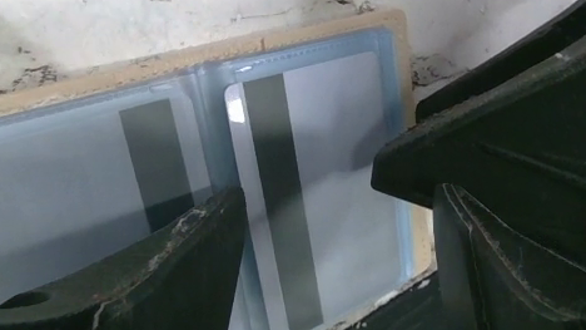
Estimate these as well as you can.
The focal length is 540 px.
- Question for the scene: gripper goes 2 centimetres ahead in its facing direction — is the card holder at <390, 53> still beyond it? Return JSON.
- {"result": true}
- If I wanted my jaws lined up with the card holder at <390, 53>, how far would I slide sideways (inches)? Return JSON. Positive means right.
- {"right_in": 0.6}
